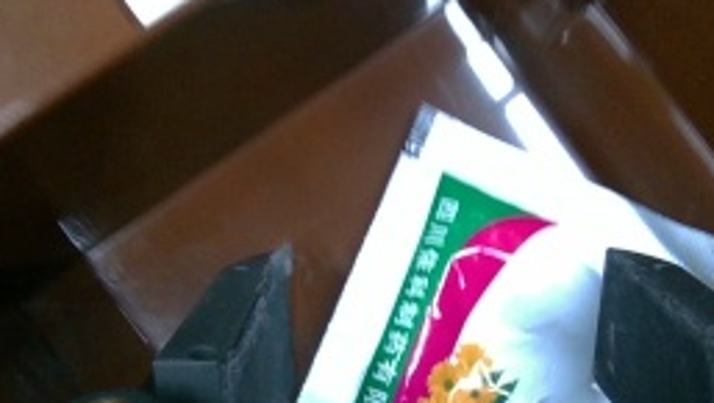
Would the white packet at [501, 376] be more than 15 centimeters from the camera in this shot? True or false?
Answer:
False
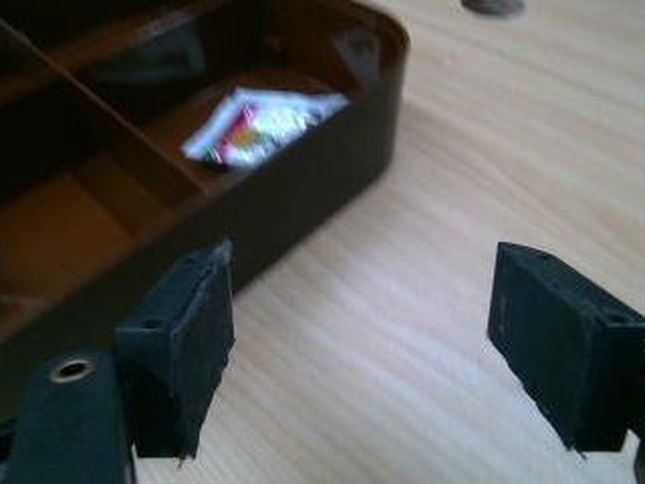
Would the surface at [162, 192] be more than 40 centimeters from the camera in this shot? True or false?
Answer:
False
